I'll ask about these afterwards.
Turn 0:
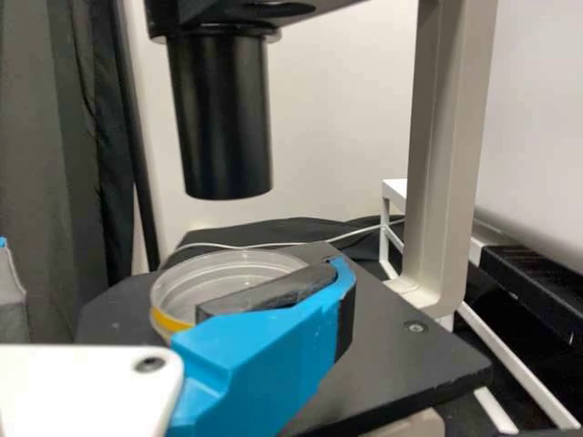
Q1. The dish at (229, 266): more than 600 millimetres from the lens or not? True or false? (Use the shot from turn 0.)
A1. false

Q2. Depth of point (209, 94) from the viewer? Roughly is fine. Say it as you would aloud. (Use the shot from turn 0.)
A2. one hundred seventy-three millimetres

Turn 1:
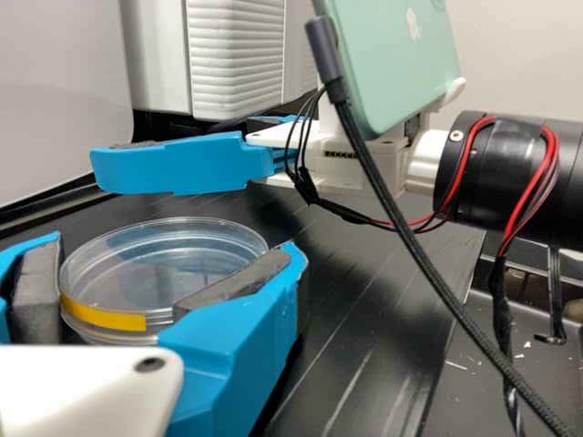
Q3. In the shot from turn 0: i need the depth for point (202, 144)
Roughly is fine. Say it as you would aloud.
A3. one hundred eighty-one millimetres

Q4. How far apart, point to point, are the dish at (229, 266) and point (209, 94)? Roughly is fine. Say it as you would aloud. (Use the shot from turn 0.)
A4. one hundred twenty-two millimetres

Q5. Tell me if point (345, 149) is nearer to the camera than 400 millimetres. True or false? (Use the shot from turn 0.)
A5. false

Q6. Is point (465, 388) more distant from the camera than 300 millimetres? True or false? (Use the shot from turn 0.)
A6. false

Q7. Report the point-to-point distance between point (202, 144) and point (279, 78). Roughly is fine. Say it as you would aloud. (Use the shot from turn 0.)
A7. seven hundred eighty-six millimetres

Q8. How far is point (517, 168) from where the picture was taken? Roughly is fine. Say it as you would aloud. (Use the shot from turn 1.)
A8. one hundred seventy-seven millimetres

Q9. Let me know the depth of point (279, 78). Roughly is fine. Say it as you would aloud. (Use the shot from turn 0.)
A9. nine hundred seventeen millimetres

